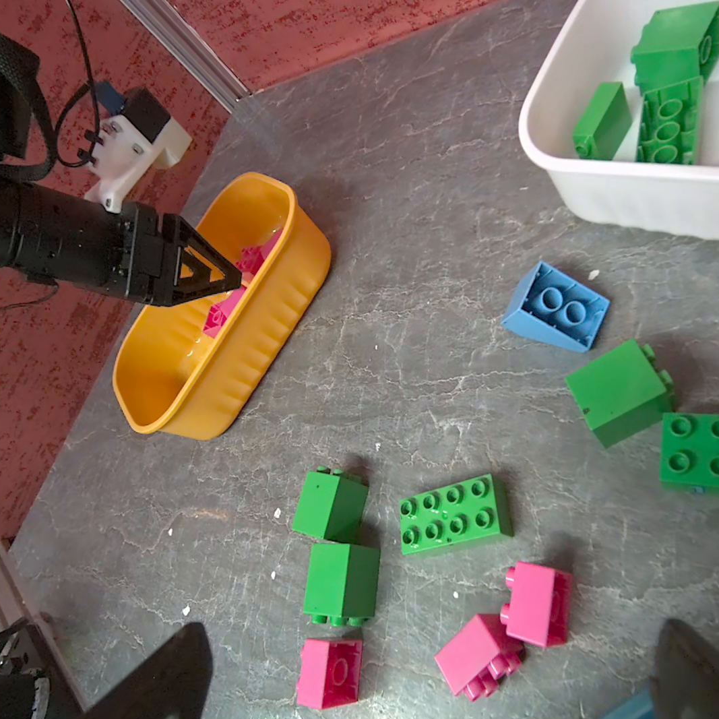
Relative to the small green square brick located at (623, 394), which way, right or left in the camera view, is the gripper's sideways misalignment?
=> Left.
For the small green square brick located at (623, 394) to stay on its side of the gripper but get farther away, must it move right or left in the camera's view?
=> Right.
